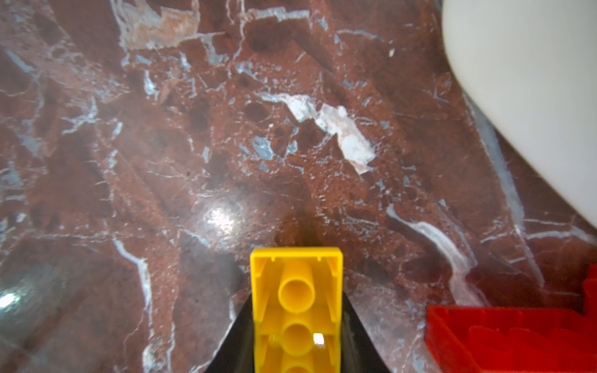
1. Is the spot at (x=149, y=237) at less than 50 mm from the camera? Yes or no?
No
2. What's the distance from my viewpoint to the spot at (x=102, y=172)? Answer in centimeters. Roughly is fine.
10 cm
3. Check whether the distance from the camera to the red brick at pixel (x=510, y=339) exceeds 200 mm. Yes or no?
No
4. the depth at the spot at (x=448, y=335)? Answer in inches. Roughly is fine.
3 in
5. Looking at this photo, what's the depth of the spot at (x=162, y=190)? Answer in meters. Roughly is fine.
0.10 m
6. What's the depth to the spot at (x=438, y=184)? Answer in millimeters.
91 mm
